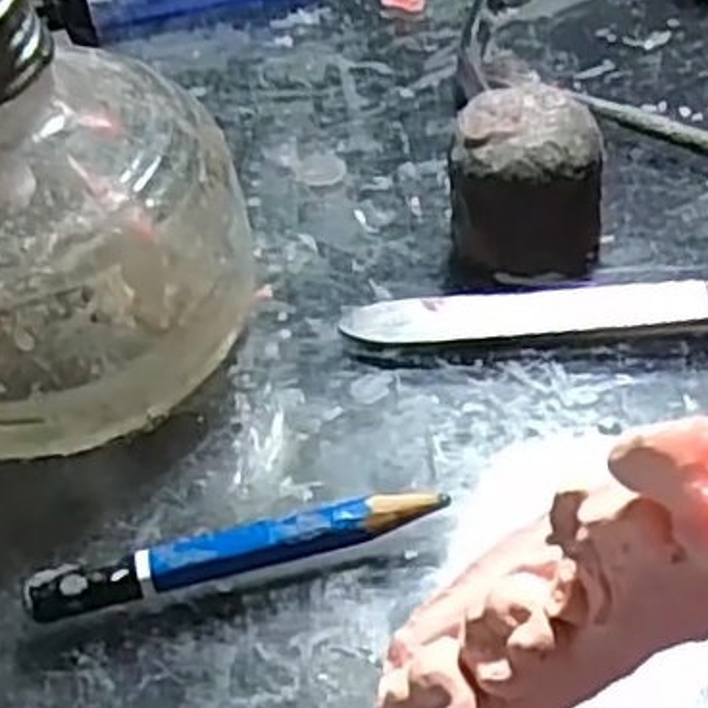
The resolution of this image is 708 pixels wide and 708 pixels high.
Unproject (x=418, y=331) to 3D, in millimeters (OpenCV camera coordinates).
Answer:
(12, -4, 216)

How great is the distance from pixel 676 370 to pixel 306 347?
70 millimetres

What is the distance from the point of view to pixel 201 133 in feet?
0.668

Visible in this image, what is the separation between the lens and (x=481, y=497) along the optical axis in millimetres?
193

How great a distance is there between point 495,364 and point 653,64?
0.108 m

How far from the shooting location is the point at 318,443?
20.3cm

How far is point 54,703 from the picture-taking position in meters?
0.177

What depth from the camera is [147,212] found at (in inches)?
7.34

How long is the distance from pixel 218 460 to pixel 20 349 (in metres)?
0.041

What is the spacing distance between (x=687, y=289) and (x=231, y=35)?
0.151 m

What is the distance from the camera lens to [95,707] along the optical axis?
0.580 feet

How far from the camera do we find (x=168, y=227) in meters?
0.189

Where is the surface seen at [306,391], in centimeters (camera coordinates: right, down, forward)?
(-0.9, 0.7, 21.3)

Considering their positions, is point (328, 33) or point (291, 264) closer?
point (291, 264)

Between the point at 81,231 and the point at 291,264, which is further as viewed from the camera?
the point at 291,264

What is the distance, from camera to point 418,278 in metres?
0.232

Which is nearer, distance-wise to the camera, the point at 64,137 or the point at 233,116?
the point at 64,137

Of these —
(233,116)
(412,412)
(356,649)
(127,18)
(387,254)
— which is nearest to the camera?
(356,649)

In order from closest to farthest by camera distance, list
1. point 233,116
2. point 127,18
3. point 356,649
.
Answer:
point 356,649, point 233,116, point 127,18

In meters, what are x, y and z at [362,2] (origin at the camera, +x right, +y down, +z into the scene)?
(0.002, -0.097, 0.304)

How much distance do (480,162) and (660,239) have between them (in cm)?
4.6

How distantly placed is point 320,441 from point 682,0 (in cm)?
16.9

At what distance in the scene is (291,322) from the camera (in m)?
0.224
